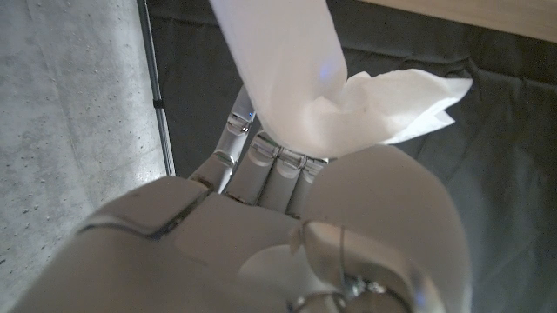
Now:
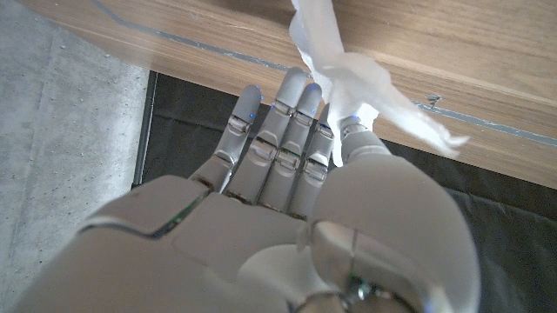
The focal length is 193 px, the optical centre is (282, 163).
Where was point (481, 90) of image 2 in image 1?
out of view
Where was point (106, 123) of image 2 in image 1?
[105, 32]
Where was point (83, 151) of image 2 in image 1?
[96, 68]
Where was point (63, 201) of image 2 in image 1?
[99, 119]
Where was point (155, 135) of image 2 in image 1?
[159, 42]
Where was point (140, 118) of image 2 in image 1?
[138, 23]
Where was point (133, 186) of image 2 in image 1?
[155, 102]
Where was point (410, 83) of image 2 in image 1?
out of view
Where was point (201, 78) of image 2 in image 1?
out of view
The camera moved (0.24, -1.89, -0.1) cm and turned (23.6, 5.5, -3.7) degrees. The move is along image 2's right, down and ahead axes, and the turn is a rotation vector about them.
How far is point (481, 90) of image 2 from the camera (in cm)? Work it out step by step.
Same point in image 1: out of view, so can't triangulate
Estimated depth ≈ 17.7 cm
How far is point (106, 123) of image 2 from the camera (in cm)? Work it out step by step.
Same point in image 1: (105, 32)
Lens distortion: small, but non-square pixels can throw off triangulation
Estimated depth ≈ 50.6 cm
